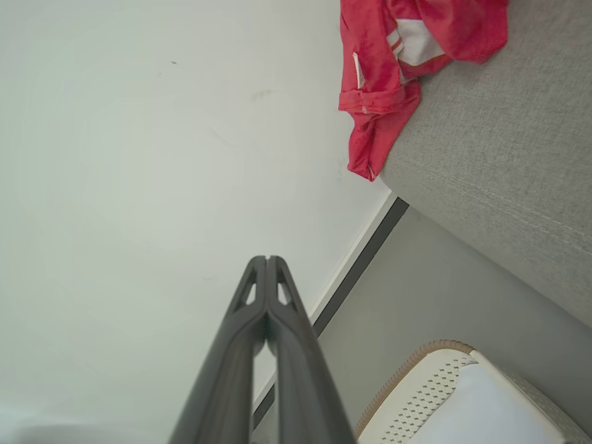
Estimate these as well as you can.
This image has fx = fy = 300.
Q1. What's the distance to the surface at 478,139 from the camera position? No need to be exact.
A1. 23 cm

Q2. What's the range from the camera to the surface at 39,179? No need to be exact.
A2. 56 cm

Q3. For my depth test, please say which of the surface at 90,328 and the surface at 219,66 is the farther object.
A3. the surface at 90,328

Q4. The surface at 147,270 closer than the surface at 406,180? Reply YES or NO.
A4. NO

